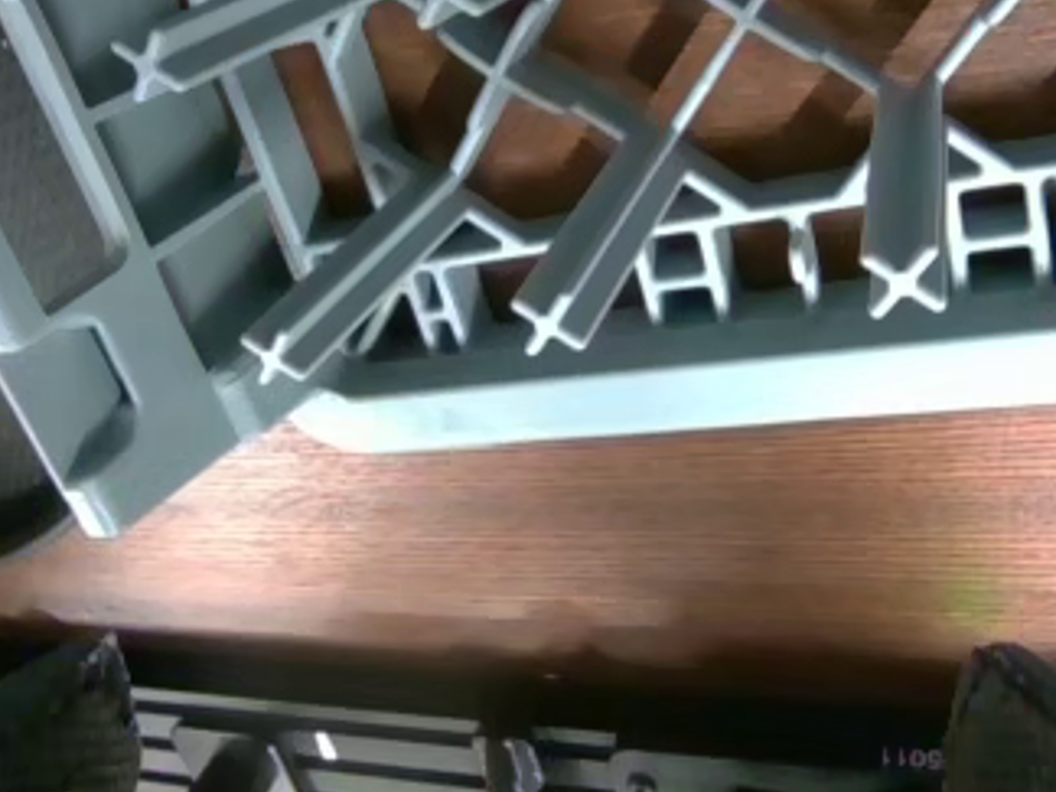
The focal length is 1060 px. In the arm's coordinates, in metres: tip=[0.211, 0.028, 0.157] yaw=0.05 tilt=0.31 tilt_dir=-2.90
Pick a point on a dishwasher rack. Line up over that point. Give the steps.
Dishwasher rack: pixel (588, 213)
Spot straight below the gripper: (773, 132)
Error right in the picture ≈ -0.026 m
Error up in the picture ≈ 0.001 m
Picture right, in the arm's axes = (cos(yaw), sin(yaw)) = (cos(0.05), sin(0.05)) = (0.999, 0.050)
Picture up, in the arm's axes = (-sin(yaw), cos(yaw)) = (-0.050, 0.999)
Move = error right × picture right + error up × picture up = -0.026 × (0.999, 0.050) + 0.001 × (-0.050, 0.999) = (-0.026, 0.000) m
Target = tip + move = (0.211, 0.028) + (-0.026, 0.000) = (0.185, 0.028) m
Length of the move = √((-0.026)² + 0.000²) = 0.026 m
Lined up before moving (within 0.02 m)? 0.026 ≥ 0.02, so no
